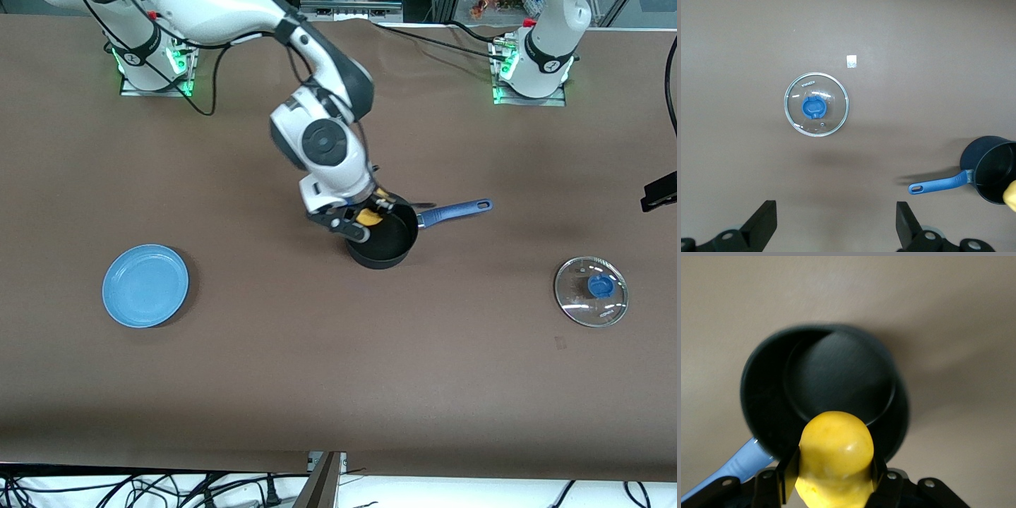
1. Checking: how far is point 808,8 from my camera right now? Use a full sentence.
The estimated depth of point 808,8 from the camera is 49.8 centimetres.
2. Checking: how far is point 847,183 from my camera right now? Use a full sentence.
The estimated depth of point 847,183 from the camera is 59.4 centimetres.
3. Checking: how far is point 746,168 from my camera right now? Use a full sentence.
The estimated depth of point 746,168 from the camera is 58.1 centimetres.
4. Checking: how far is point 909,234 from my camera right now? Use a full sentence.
The estimated depth of point 909,234 from the camera is 11.6 centimetres.
